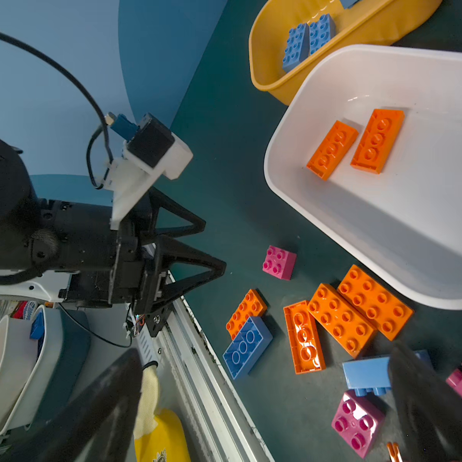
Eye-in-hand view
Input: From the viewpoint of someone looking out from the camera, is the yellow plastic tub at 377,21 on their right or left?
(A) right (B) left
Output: (A)
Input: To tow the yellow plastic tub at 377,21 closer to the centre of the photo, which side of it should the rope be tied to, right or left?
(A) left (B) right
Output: (A)
